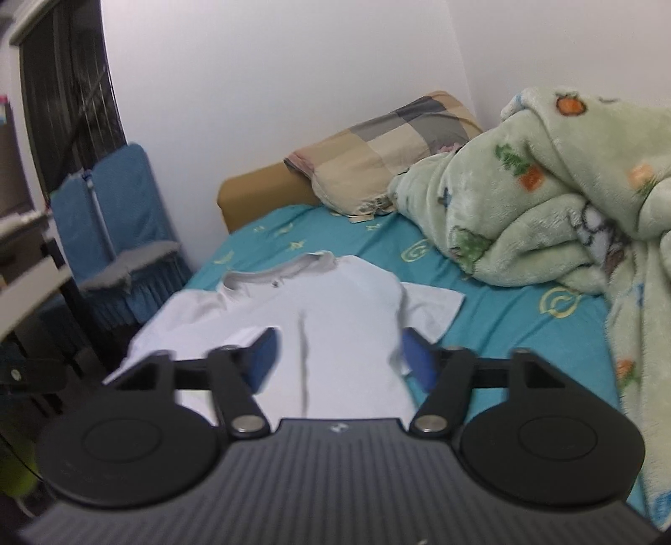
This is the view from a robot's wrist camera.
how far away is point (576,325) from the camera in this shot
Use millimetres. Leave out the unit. 301
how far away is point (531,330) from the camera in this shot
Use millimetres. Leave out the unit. 327
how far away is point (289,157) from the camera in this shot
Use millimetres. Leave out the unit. 1041
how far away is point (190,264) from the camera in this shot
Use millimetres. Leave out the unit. 1392
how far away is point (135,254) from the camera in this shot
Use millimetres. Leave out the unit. 1131
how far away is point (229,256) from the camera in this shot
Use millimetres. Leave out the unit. 820
